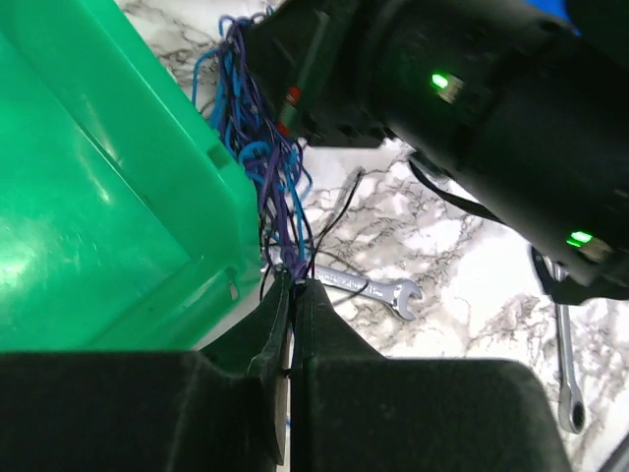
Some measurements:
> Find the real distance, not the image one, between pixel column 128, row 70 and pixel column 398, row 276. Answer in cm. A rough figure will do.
22 cm
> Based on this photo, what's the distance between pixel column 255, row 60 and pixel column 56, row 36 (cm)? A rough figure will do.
9 cm
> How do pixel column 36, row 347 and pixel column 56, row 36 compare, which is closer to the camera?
pixel column 56, row 36
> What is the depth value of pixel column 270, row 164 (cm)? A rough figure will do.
19 cm
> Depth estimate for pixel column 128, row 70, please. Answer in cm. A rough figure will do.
12 cm
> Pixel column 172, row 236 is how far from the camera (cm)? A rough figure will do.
18 cm
